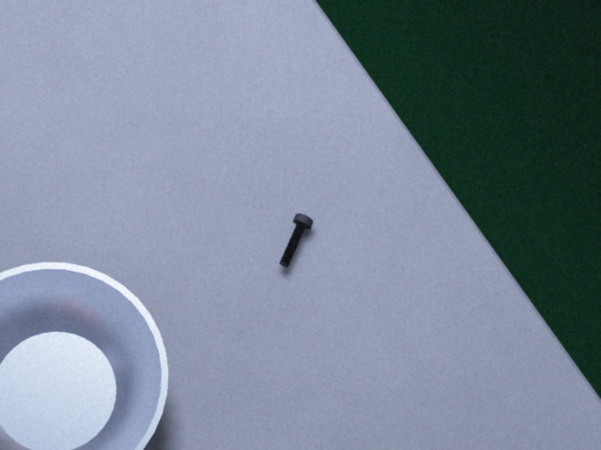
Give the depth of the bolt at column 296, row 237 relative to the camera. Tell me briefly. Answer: About 0.890 meters from the camera.
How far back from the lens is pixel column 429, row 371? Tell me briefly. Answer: Maybe 0.878 meters.
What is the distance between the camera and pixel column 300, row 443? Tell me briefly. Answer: It's about 0.867 meters away.
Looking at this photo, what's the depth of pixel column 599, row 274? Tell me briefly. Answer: 1.329 meters, roughly.
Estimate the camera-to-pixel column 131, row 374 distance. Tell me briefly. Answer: 0.866 meters or so.
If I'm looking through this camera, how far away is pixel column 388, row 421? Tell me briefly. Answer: Maybe 0.870 meters.
